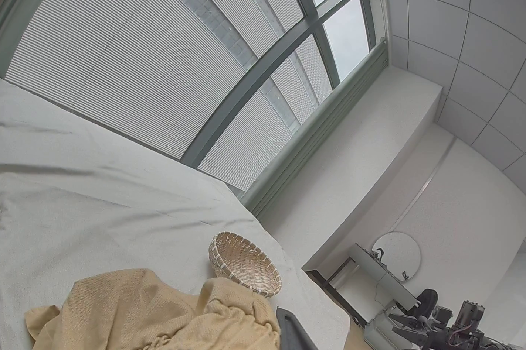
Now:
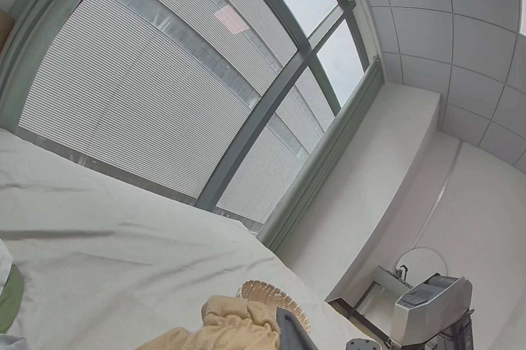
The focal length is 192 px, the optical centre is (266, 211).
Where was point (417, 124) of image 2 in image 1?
[414, 111]
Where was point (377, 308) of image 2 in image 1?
[350, 284]
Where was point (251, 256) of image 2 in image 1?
[231, 214]
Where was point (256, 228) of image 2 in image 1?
[239, 193]
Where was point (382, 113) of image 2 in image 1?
[380, 94]
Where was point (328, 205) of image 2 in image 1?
[314, 177]
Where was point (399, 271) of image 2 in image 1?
[375, 253]
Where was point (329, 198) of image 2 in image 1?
[316, 170]
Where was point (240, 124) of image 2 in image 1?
[234, 83]
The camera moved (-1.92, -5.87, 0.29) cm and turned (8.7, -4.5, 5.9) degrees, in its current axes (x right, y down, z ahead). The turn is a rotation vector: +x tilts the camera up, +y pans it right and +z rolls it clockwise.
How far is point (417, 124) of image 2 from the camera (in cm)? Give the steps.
In image 1: (414, 111)
Lens distortion: too large to triangulate
Depth by eye ≈ 172.0 cm
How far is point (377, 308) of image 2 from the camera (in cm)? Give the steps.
In image 1: (350, 284)
Lens distortion: too large to triangulate
Depth by eye ≈ 212.5 cm
